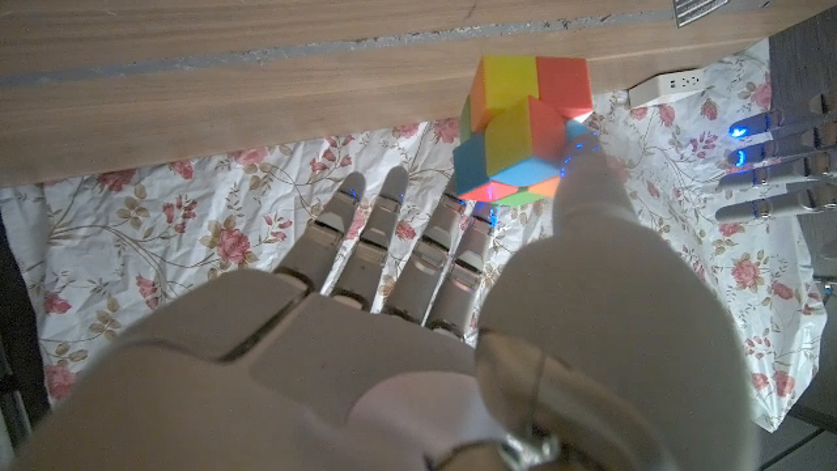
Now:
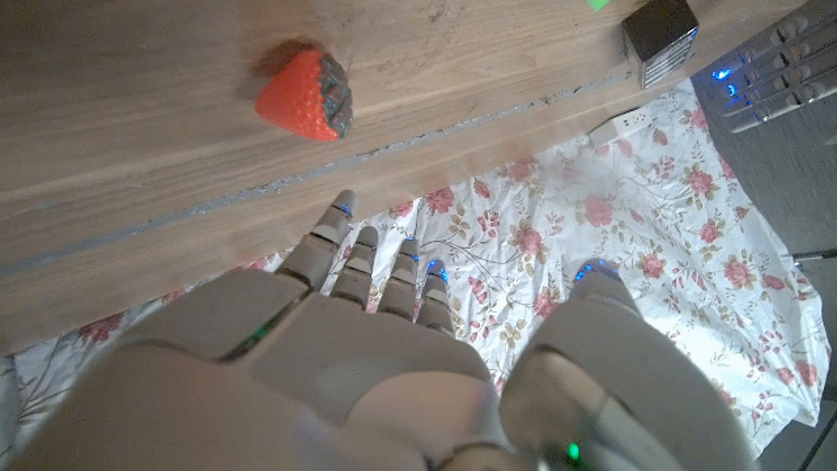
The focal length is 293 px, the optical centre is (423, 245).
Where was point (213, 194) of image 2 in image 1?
[193, 47]
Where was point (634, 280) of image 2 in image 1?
hidden
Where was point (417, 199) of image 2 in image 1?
[424, 123]
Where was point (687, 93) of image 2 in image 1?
[758, 62]
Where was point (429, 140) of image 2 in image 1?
[425, 43]
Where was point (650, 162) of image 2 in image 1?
[689, 137]
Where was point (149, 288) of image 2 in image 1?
[154, 149]
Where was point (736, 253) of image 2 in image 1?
[752, 252]
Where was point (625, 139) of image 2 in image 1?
[670, 105]
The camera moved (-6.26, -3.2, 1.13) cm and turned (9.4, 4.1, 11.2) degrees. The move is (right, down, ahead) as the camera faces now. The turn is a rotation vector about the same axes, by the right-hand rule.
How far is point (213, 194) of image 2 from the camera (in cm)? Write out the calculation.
Same point in image 1: (193, 47)
Lens distortion: small, but non-square pixels can throw off triangulation
Depth ≈ 23.8 cm
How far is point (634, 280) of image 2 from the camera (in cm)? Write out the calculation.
Same point in image 1: hidden, so can't triangulate
Depth ≈ 64.5 cm
